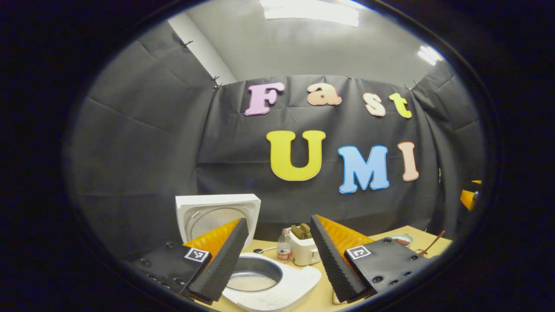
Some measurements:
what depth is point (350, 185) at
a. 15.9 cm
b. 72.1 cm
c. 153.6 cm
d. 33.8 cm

b.

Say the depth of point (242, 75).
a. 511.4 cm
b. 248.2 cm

b.

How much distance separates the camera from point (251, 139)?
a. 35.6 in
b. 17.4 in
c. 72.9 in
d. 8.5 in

a.

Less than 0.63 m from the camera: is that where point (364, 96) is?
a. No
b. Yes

a.

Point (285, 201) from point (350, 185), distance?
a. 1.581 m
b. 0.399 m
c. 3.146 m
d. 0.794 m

b.

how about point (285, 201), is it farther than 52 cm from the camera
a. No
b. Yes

b.

